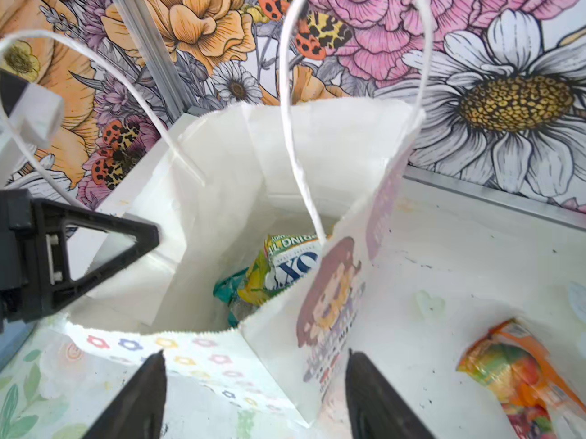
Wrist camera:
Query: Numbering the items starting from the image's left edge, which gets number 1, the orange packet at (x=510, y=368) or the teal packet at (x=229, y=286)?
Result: The teal packet.
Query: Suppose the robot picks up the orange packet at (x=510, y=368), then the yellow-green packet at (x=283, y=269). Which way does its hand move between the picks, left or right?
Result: Left.
